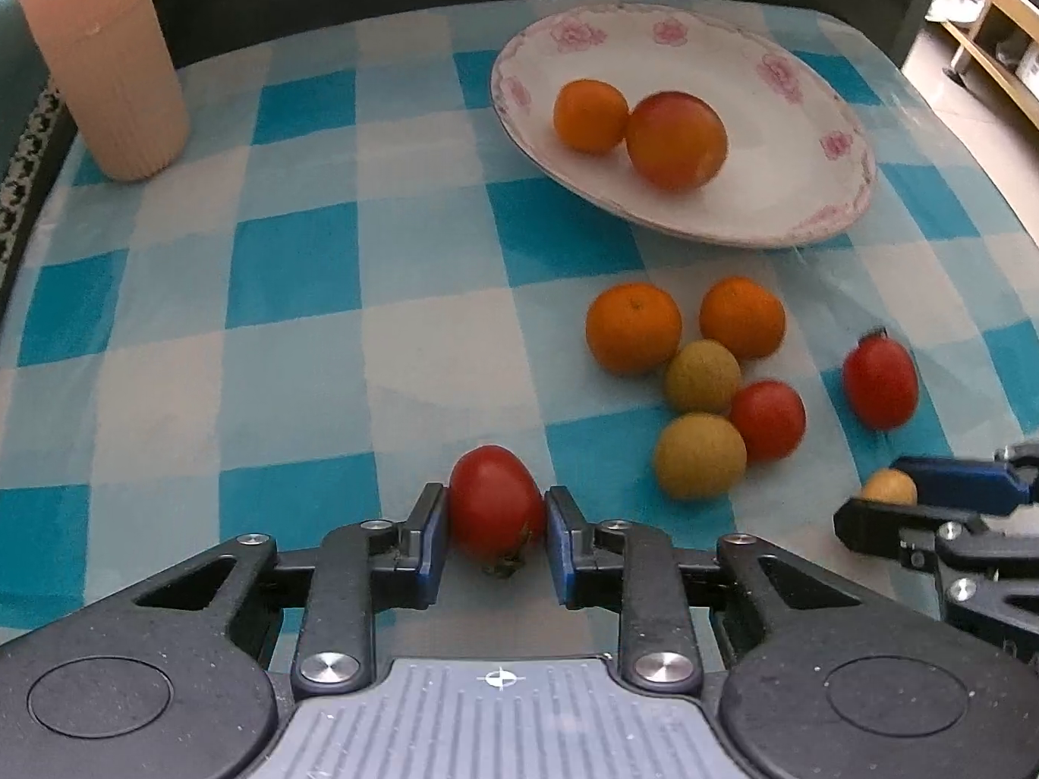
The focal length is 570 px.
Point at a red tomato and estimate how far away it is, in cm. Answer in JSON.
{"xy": [494, 502], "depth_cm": 14.5}
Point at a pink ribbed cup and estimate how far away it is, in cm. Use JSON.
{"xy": [96, 24], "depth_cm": 16.1}
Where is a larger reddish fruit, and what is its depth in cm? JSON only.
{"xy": [677, 142], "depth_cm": 20.6}
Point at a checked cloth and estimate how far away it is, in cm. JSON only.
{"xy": [288, 343], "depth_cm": 20.1}
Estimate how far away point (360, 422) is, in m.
0.19
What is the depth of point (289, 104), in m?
0.27
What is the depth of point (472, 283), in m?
0.21
